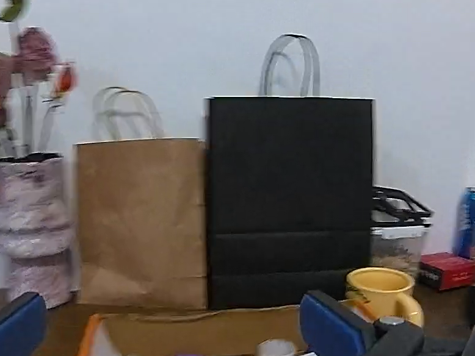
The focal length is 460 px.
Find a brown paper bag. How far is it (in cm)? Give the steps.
Pixel: (141, 189)
Edge pixels: (78, 226), (203, 223)
Size in the image = sqrt((203 - 78)**2 + (226 - 223)**2) = 125 px
Actual size ~ 20.8 cm
Depth = focal length * actual size / size in the image = 460 * 20.8 / 125 = 76.5 cm
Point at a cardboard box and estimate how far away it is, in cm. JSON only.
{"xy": [226, 336], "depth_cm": 54.0}
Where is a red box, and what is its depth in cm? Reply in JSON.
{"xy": [443, 272], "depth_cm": 68.1}
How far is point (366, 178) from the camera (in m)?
0.650
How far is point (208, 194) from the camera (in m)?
0.676
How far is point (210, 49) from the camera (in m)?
0.737
